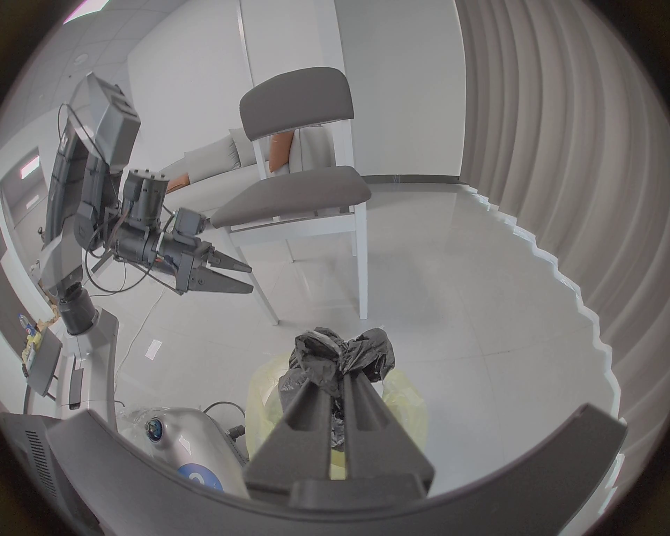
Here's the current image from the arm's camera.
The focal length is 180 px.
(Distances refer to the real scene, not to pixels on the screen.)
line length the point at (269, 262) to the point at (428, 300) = 81 cm
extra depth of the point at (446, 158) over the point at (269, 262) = 51 cm
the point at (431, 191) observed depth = 151 cm
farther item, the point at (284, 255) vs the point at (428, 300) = the point at (284, 255)
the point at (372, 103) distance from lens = 128 cm
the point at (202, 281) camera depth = 20 cm
